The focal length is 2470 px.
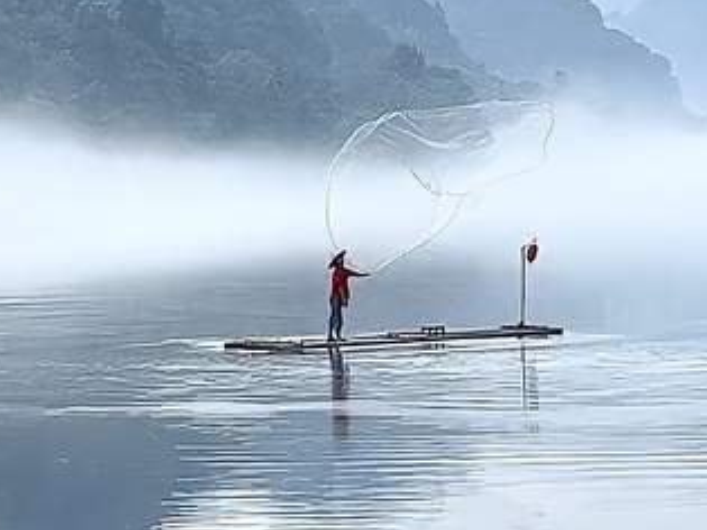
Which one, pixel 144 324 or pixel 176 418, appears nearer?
pixel 176 418

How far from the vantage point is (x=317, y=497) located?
3827cm

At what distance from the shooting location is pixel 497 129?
6746 cm

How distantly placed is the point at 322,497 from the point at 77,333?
37.3 meters

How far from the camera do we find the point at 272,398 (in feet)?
173

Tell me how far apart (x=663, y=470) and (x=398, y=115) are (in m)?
24.2

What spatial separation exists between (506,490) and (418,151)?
3275cm

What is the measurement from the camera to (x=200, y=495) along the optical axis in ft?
128

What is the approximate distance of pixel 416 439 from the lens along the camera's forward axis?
149 feet

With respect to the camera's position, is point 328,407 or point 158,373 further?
point 158,373

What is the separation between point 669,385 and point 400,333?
504 inches

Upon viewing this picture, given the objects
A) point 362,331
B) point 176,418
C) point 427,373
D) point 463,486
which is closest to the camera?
point 463,486

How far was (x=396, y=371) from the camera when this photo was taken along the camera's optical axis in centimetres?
5907

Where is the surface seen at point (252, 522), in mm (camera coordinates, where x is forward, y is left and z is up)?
(36320, 1485, -3777)

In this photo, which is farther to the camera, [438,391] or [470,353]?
[470,353]

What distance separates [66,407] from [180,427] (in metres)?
5.57

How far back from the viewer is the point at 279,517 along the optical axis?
36.6 metres

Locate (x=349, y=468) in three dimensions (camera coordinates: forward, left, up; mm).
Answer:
(41434, 76, -3404)

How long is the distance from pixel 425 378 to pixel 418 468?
1609 centimetres

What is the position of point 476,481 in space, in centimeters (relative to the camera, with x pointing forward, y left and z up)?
(3963, -198, -347)

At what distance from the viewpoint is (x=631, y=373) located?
5927 cm

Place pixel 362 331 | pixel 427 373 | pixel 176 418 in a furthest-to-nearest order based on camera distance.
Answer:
pixel 362 331 → pixel 427 373 → pixel 176 418

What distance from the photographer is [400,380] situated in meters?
56.7
